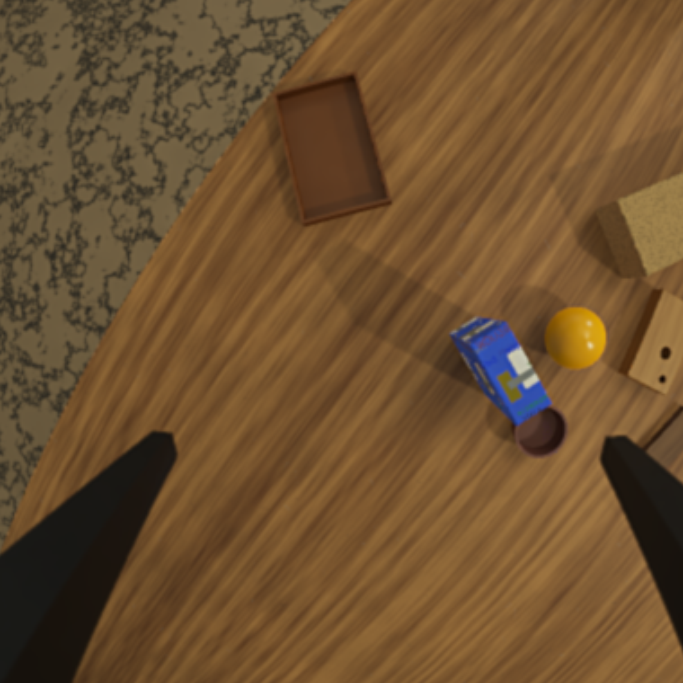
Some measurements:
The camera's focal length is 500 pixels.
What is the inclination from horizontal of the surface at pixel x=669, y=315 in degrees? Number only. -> 0
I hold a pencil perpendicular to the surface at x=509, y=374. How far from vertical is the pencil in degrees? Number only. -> 0
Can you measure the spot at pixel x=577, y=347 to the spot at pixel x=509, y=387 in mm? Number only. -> 74
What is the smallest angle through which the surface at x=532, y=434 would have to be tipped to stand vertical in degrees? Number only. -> 89
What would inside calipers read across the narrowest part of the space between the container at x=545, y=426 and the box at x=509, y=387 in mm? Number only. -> 19
